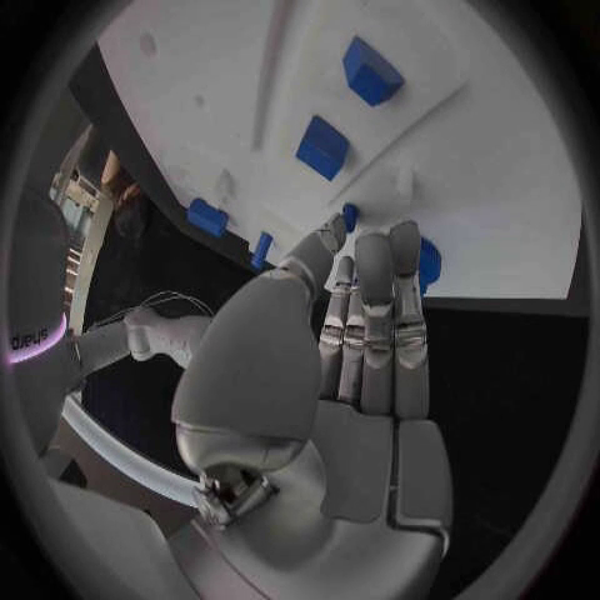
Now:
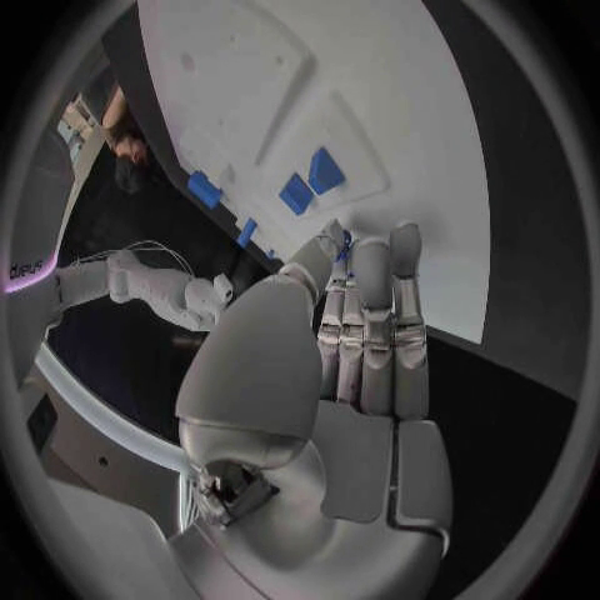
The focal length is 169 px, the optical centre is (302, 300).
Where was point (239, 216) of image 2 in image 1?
[250, 238]
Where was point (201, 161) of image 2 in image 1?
[195, 183]
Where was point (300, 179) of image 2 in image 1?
[323, 127]
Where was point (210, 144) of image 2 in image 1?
[196, 151]
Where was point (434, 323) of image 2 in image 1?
[513, 293]
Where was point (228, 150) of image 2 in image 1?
[218, 148]
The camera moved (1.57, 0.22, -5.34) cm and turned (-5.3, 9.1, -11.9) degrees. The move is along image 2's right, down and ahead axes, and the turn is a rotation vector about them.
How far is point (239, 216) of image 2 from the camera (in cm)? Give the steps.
In image 1: (250, 238)
Lens distortion: too large to triangulate
Depth ≈ 29.0 cm
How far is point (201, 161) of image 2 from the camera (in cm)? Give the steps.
In image 1: (195, 183)
Lens distortion: too large to triangulate
Depth ≈ 16.8 cm
